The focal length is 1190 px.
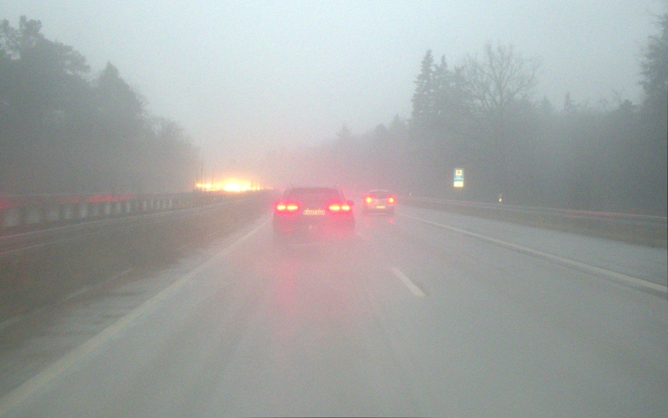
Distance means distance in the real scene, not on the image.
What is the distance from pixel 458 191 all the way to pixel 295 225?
54716 millimetres

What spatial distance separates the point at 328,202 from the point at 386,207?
128 feet

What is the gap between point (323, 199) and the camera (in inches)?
1011

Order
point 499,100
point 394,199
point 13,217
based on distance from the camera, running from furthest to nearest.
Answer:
point 499,100 → point 394,199 → point 13,217

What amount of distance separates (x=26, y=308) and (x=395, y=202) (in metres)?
52.2

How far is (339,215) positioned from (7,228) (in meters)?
10.2

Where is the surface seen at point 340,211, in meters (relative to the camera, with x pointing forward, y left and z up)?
(25.78, -0.18, -0.15)

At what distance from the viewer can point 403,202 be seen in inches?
2541

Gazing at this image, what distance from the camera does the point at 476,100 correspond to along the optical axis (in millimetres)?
79257

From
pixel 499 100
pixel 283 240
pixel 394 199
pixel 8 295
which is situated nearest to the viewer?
pixel 8 295

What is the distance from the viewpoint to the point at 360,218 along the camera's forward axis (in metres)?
25.7

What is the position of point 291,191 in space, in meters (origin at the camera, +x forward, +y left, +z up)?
(25.70, 0.87, 0.28)

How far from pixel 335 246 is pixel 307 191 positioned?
1320mm

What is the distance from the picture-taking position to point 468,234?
79541 millimetres

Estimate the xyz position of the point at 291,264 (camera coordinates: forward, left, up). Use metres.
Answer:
(25.70, 0.88, -1.28)

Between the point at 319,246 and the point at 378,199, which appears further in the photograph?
the point at 378,199

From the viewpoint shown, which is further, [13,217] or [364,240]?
[364,240]

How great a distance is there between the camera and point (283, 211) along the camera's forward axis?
83.9ft

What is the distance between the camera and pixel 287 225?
25712 mm

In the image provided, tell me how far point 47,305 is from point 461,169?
6742 centimetres

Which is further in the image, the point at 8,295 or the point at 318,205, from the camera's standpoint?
the point at 318,205

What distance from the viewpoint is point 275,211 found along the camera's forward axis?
83.9 ft

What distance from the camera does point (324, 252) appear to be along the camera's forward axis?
25741 mm
